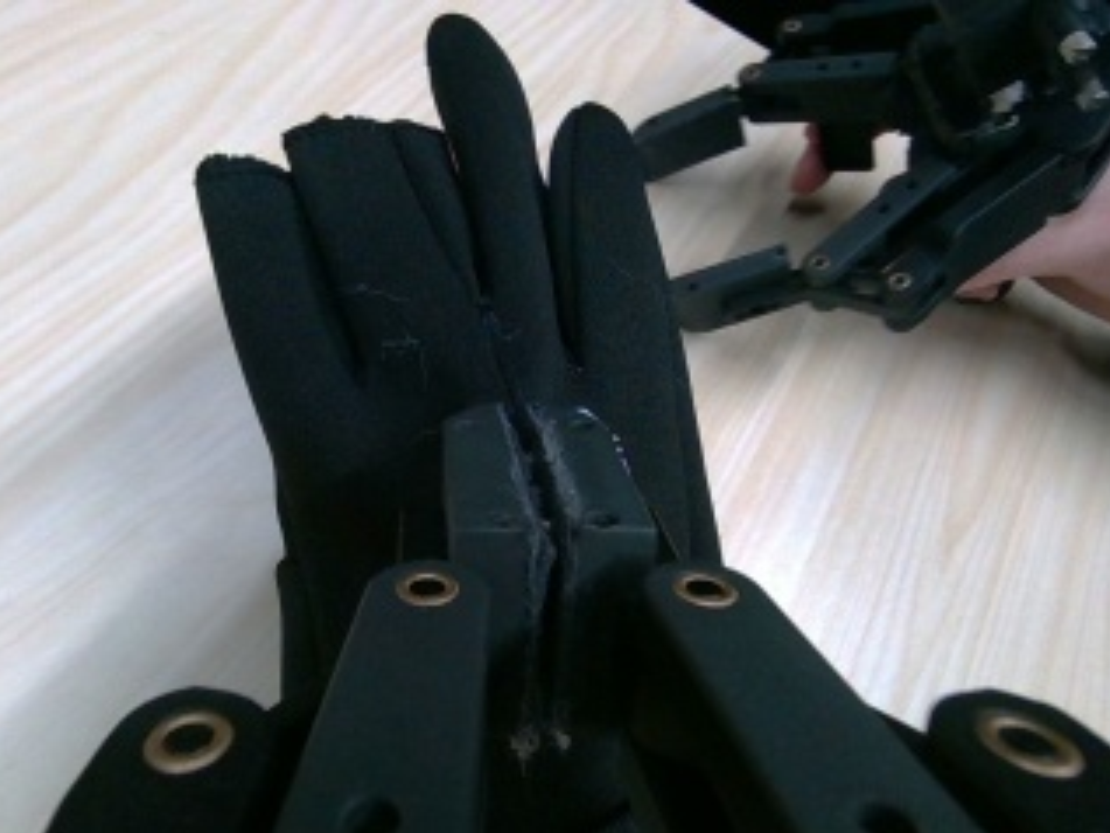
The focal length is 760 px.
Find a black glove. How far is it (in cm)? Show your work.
Pixel: (439, 288)
Opposite edges: (246, 378), (666, 302)
Apparent span = √((666 − 246)² + (378 − 302)²) = 427 px
Real span ≈ 7.6 cm
Distance = focal length × real span / apparent span = 760 × 7.6 / 427 = 13.5 cm
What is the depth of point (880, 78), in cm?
23.3
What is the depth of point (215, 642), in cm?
17.8
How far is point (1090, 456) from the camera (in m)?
0.273
